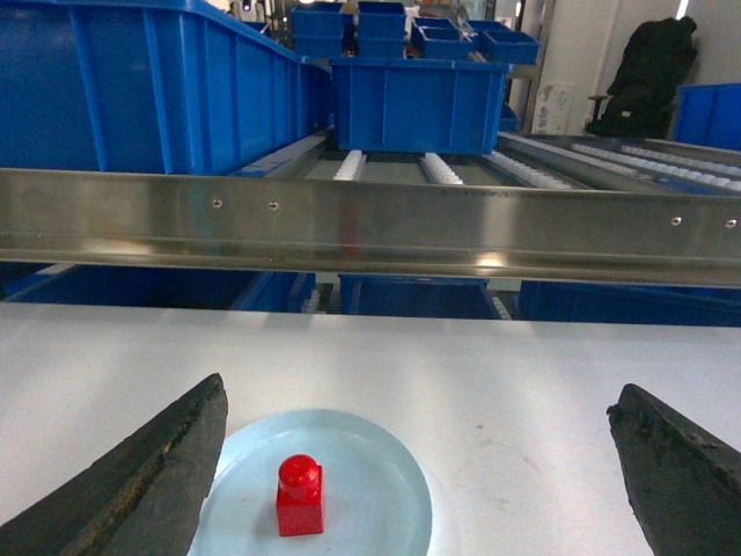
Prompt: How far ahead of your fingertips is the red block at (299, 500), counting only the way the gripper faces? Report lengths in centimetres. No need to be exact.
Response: 12

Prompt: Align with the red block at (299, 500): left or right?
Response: left

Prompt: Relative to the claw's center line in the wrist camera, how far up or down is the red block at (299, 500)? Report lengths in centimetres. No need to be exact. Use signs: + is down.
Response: 21

